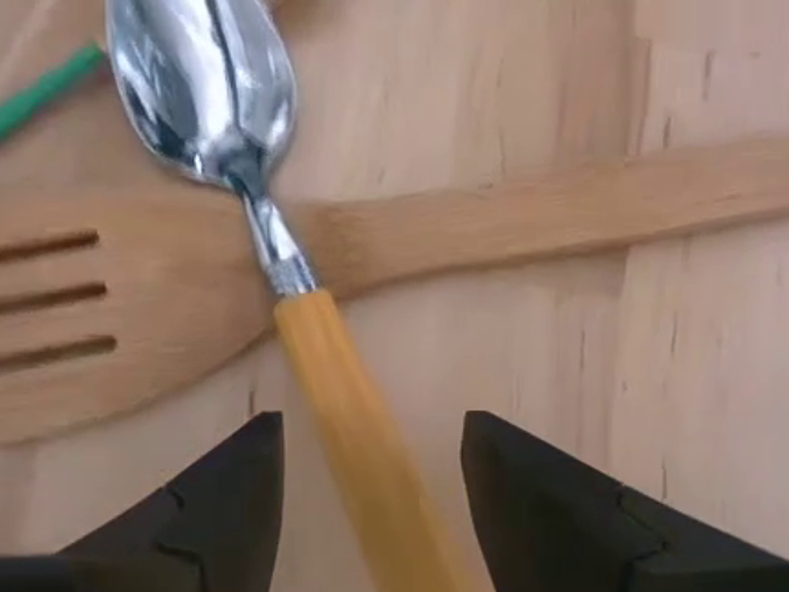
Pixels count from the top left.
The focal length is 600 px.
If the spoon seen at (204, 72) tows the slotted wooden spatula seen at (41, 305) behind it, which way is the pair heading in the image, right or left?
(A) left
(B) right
B
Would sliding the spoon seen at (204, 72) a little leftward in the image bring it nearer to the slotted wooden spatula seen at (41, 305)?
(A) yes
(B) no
A
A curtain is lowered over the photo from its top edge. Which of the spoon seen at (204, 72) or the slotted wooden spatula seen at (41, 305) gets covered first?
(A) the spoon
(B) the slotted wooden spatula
A
